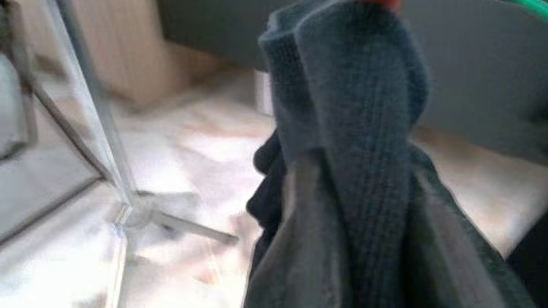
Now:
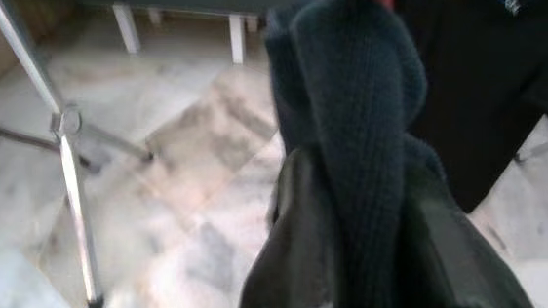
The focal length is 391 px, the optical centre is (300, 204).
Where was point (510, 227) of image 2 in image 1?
out of view
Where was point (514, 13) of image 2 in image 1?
out of view
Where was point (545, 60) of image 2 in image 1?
out of view
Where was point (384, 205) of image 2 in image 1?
on the gripper
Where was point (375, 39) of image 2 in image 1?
on the gripper
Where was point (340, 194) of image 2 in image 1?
on the gripper
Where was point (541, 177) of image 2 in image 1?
out of view
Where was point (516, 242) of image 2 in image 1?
out of view
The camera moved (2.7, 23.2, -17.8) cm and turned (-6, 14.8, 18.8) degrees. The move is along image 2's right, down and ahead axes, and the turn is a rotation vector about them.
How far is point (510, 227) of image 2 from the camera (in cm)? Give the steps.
Match in image 1: out of view, so can't triangulate
Depth by eye ~ 91.2 cm
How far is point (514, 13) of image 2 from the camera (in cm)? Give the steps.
Match in image 1: out of view, so can't triangulate
Depth by eye ~ 51.9 cm
